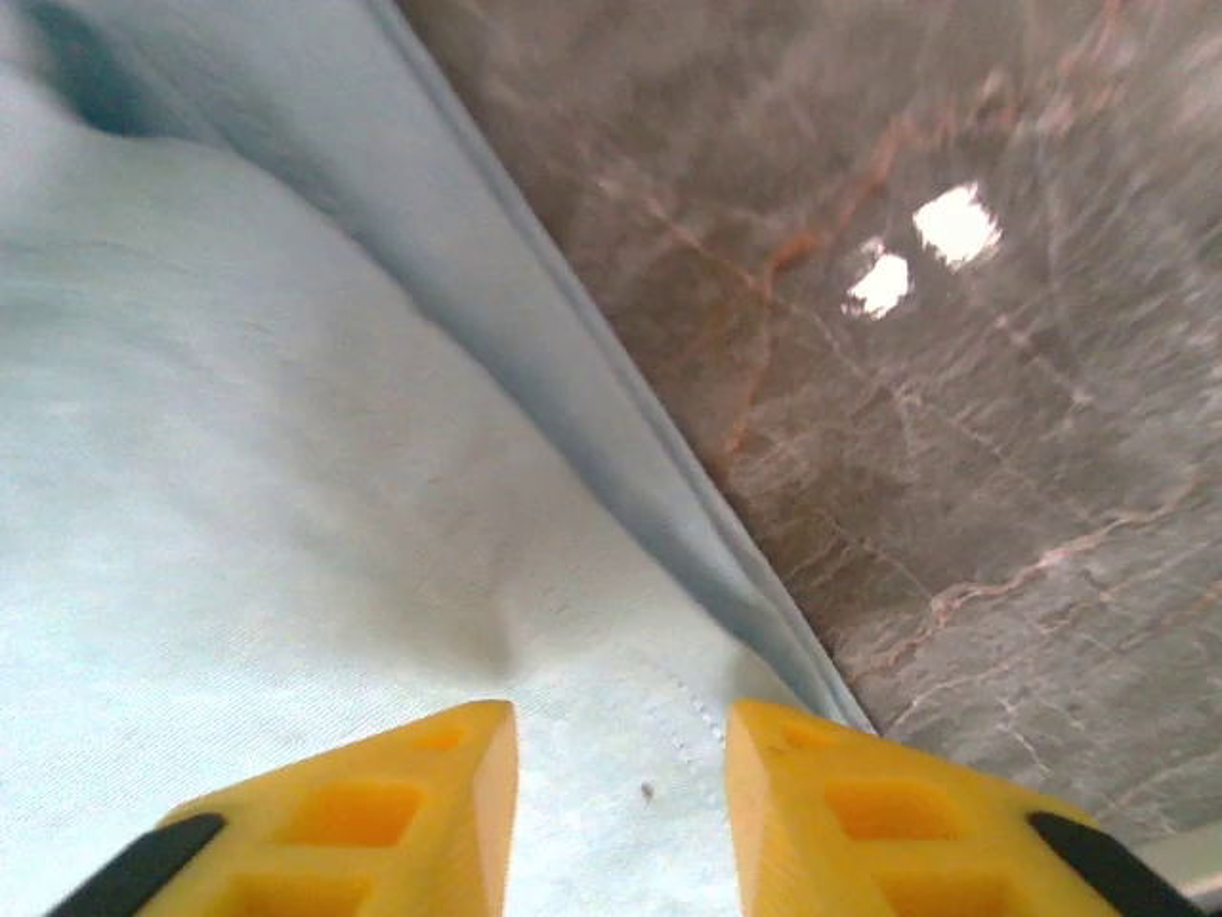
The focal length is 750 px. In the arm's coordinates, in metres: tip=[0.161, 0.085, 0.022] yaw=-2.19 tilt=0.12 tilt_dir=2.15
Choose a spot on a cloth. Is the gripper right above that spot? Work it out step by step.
Cloth: at (308, 373)
Going straight down, the gripper lands at: (624, 675)
Gap right in the image: about -0.033 m
Gap up in the image: about 0.046 m
Image right, in the arm's axes = (cos(yaw), sin(yaw)) = (cos(-2.19), sin(-2.19)) = (-0.580, -0.814)
Image up, in the arm's axes = (-sin(yaw), cos(yaw)) = (0.814, -0.580)
Move = gap right * image right + gap up * image up = -0.033 * (-0.580, -0.814) + 0.046 * (0.814, -0.580) = (0.057, 0.000) m
New position = tip + move = (0.161, 0.085) + (0.057, 0.000) = (0.218, 0.085) m
Length of the move = sqrt(0.057^2 + 0.000^2) = 0.057 m
Lined up (within 0.02 m)? 0.057 >= 0.02, so no
